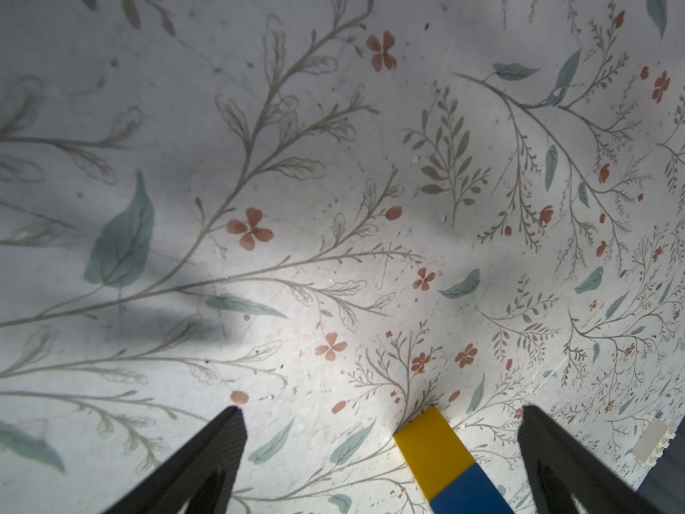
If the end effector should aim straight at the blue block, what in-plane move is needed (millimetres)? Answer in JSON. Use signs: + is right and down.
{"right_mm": 46, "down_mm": 72}
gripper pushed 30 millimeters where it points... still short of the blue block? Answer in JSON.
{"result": false}
